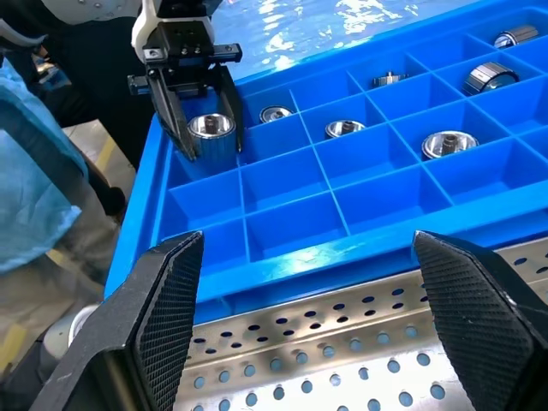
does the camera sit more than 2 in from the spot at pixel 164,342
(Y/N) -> Y.
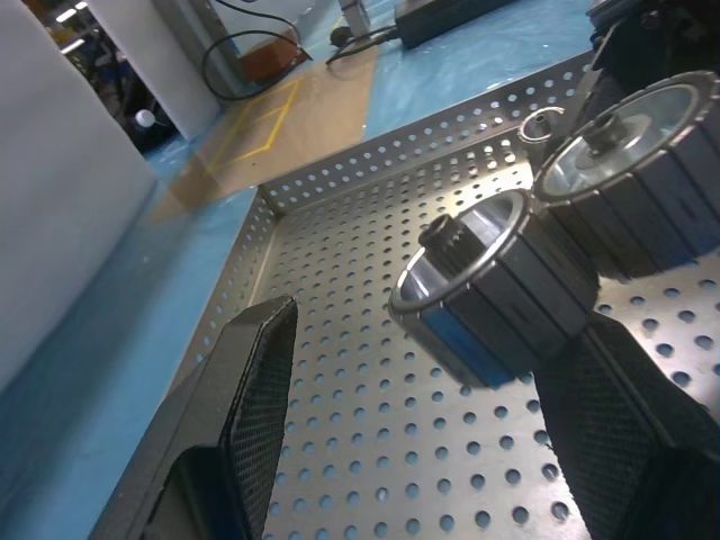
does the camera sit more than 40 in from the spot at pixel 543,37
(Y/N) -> N.
